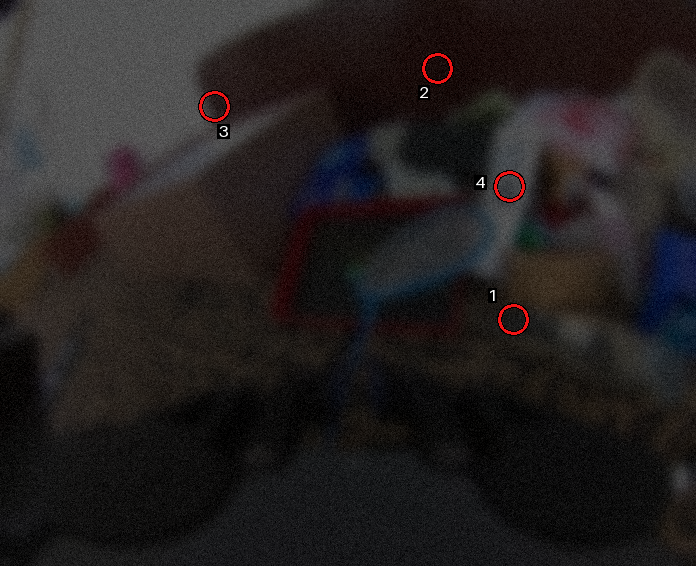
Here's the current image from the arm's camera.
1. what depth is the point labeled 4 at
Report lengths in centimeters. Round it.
That's 21 centimeters.
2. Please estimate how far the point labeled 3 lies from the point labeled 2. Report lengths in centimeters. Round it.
approx 37 centimeters
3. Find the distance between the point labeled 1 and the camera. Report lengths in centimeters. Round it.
The camera is 18 centimeters from the point labeled 1.
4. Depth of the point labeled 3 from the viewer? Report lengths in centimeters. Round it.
It's 46 centimeters away.
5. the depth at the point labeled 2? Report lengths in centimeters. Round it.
Close to 33 centimeters.
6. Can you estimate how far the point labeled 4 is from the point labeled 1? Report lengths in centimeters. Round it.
I get 9 centimeters.
